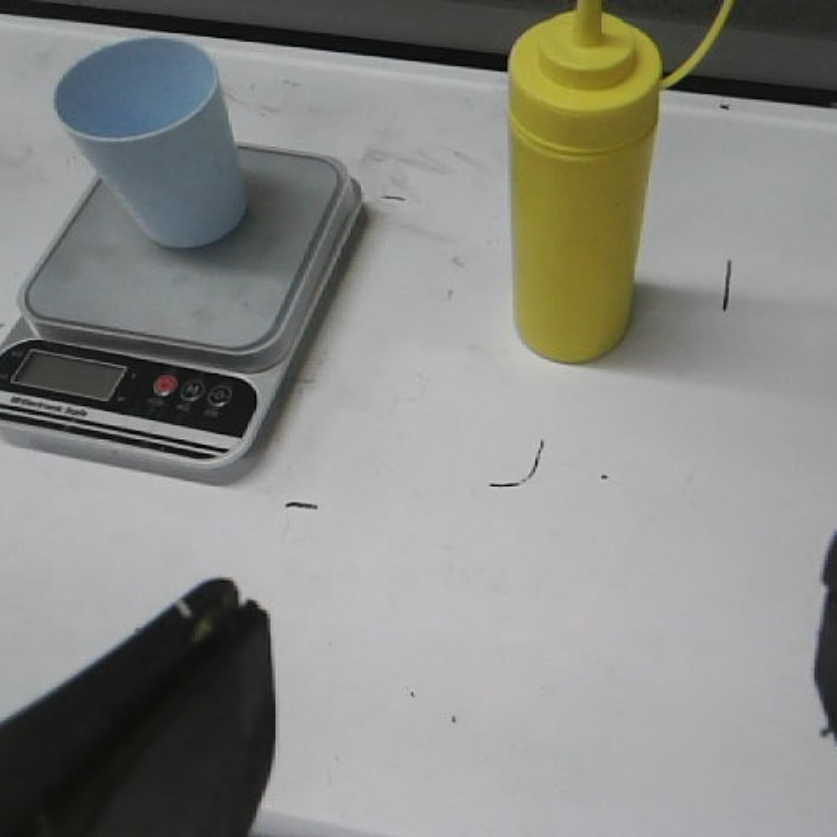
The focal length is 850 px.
Query: which is closer to the gripper's fingertips, the scale @ (149, 356) or the bottle? give the object's name.
Result: bottle
Query: Relative to the bottle, is the cup on the left or the right in the image?
Result: left
Query: Quick one: in the image, is the cup down or up from the scale @ (149, 356)?
Result: up
